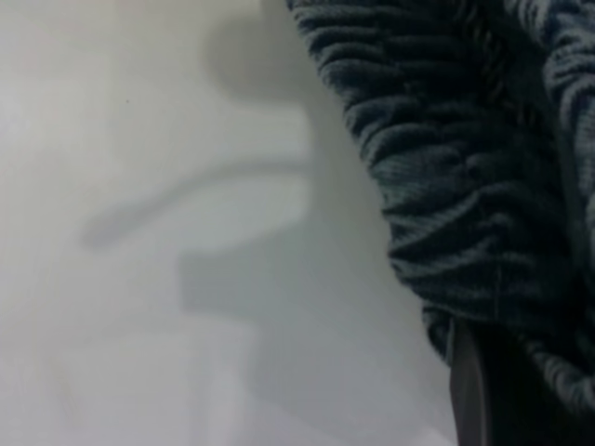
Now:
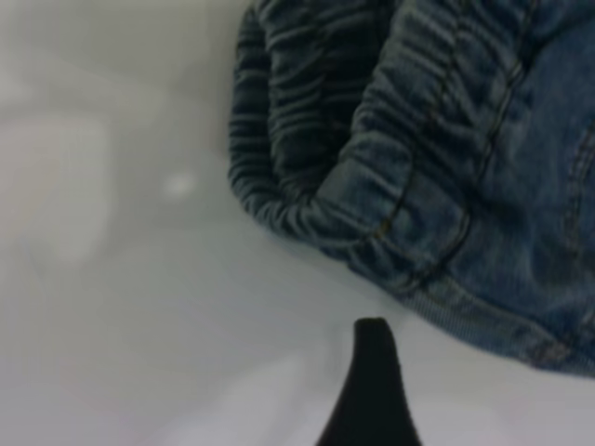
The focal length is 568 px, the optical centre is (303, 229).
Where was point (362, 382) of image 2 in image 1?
on the gripper
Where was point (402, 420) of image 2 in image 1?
on the gripper
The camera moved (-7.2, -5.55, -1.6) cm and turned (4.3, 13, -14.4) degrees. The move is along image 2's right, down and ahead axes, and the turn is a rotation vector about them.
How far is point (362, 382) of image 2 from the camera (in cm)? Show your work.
Same point in image 1: it moves with the camera, so can't triangulate
Depth ≈ 9.8 cm
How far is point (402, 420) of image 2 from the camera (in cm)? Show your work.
Same point in image 1: it moves with the camera, so can't triangulate
Depth ≈ 8.7 cm
